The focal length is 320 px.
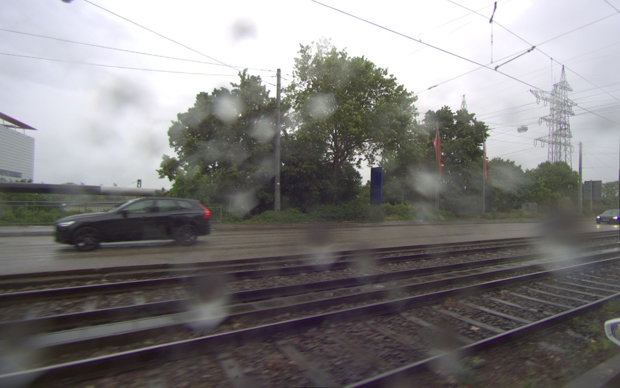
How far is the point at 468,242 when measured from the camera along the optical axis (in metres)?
12.2

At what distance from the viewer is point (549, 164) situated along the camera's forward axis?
2496 inches

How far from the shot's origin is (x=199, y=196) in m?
20.6

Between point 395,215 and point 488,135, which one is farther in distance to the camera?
point 488,135

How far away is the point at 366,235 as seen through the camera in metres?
15.5

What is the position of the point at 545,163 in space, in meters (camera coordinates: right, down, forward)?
(48.92, -6.69, 66.57)

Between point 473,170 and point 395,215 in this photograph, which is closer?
point 395,215

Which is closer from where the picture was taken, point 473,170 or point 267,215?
point 267,215

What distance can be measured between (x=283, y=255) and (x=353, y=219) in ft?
61.6

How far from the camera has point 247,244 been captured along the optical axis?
11.4 m

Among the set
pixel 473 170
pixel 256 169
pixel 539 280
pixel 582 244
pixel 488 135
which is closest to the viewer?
pixel 539 280

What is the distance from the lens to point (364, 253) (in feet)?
30.8

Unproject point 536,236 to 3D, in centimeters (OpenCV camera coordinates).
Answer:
(1052, 179, 1494)

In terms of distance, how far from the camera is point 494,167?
157ft

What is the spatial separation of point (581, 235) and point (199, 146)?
23774 mm

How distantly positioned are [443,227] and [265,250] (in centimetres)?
1590

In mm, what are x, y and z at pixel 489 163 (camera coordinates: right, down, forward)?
(24283, -4346, 43551)

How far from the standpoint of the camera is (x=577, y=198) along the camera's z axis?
2314 inches

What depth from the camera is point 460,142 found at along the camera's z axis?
40.9m

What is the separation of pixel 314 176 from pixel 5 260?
21267mm

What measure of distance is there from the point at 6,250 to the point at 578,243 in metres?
21.6

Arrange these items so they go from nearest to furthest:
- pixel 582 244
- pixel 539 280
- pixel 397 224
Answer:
pixel 539 280, pixel 582 244, pixel 397 224

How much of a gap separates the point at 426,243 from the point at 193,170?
14.8 meters
